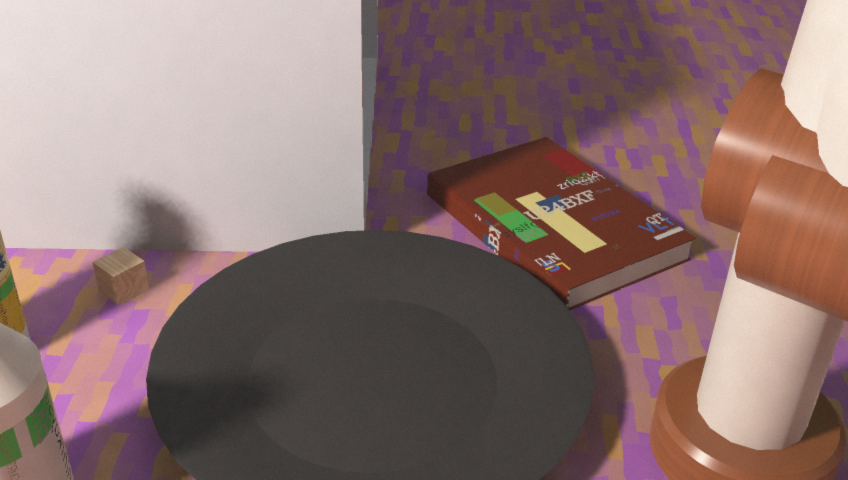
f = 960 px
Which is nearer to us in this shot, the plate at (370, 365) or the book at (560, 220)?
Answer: The plate sits closer.
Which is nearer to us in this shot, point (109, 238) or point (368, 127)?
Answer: Point (109, 238) sits closer.
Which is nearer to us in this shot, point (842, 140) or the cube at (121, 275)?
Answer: Point (842, 140) sits closer.
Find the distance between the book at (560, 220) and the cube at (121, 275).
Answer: They're about 310 mm apart.
